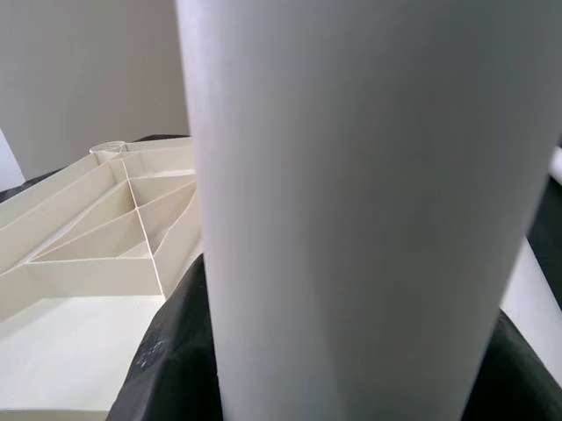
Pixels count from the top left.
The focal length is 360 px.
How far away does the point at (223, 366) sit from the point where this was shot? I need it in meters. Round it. 0.06
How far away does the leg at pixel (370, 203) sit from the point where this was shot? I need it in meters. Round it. 0.05
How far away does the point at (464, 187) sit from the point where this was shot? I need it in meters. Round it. 0.05
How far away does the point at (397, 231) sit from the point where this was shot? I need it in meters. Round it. 0.05
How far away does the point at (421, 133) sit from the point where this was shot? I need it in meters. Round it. 0.04
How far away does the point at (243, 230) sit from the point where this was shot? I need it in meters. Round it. 0.05
